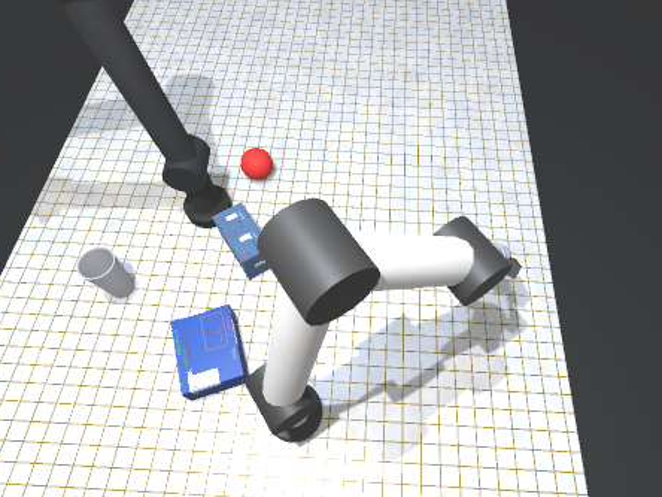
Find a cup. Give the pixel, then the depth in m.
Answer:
(112,278), 0.859 m

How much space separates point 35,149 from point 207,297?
1.831 m

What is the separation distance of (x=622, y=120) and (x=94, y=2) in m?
2.433

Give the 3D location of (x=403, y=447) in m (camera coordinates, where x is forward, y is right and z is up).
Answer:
(0.765, 0.128, -0.351)

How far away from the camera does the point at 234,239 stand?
2.953 feet

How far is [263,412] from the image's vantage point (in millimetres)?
626

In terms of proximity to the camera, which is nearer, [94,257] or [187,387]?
[187,387]

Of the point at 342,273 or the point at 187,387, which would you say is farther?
the point at 187,387

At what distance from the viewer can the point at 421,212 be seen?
3.302ft

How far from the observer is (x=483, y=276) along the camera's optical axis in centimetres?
49.3

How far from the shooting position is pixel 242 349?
855mm

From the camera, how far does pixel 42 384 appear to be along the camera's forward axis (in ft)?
2.806

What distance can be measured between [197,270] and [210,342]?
195 millimetres

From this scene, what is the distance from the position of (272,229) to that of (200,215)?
2.143 feet

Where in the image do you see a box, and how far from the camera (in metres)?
[209,352], 0.811 metres

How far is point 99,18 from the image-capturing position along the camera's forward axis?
2.000ft

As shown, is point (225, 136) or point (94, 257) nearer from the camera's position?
point (94, 257)

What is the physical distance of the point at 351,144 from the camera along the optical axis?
43.94 inches

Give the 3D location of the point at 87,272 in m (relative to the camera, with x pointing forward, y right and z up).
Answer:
(0.871, -0.458, -0.046)
